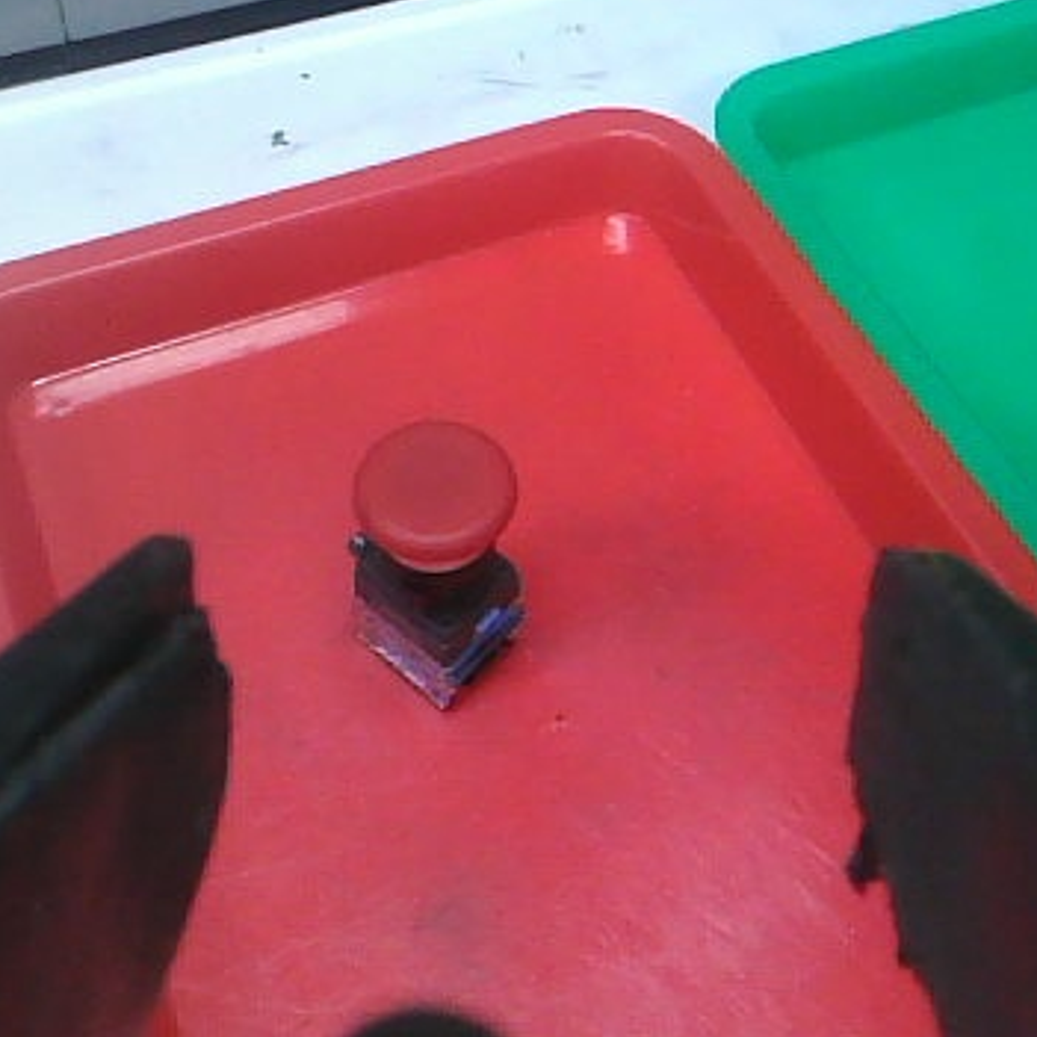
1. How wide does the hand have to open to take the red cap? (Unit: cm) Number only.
3.6
